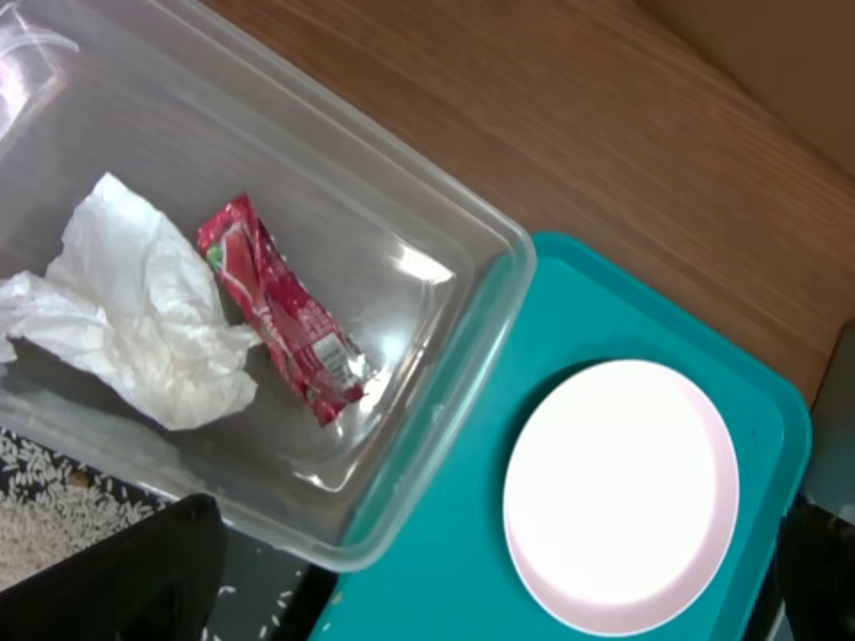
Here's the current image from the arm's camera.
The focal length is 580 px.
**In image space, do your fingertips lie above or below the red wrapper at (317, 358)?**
below

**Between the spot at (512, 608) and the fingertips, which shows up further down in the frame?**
the spot at (512, 608)

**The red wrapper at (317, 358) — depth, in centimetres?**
32.1 cm

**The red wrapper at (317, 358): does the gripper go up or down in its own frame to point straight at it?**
down

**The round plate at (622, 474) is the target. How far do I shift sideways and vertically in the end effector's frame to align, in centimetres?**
8.4 cm right, then 20.9 cm down

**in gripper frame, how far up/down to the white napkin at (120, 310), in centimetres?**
4.8 cm down

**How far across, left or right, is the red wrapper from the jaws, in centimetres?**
10.4 cm left

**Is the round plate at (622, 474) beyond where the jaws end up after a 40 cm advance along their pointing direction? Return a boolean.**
false

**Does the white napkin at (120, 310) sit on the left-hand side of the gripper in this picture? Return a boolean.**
true

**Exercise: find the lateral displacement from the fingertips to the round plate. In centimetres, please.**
8.4 cm right

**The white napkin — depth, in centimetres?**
28.5 cm

